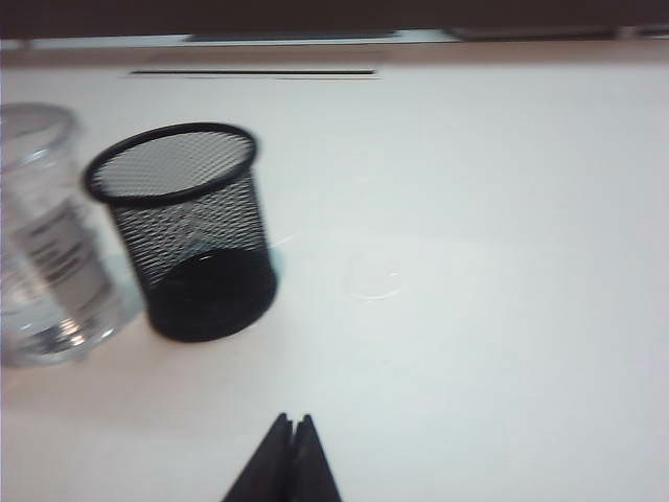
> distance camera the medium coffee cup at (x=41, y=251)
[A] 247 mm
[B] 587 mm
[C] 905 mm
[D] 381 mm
[A] 247 mm
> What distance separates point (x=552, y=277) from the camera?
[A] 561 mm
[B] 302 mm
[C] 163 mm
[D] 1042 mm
[B] 302 mm
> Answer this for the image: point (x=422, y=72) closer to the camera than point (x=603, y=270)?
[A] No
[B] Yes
[A] No
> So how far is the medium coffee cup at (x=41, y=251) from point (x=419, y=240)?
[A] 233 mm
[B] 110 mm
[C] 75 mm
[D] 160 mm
[A] 233 mm
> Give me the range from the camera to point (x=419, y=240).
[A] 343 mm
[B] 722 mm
[A] 343 mm
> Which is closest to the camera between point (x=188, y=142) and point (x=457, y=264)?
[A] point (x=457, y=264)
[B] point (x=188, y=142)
[B] point (x=188, y=142)
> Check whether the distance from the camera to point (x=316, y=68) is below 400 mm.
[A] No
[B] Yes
[A] No
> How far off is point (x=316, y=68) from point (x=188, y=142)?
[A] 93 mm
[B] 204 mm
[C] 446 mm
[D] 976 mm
[C] 446 mm
